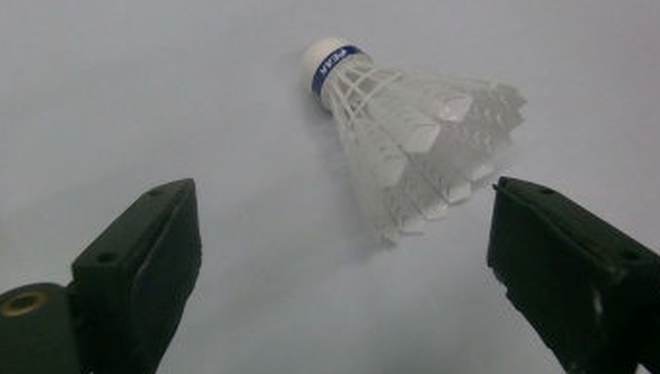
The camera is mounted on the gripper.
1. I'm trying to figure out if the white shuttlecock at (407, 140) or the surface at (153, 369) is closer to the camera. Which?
surface at (153, 369)
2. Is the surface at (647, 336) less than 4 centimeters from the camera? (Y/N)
N
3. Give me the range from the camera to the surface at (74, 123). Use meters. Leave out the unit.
0.156
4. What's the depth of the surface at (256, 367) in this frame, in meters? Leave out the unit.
0.135
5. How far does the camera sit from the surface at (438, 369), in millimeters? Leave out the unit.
144
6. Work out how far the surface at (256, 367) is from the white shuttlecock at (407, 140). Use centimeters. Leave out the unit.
8.6
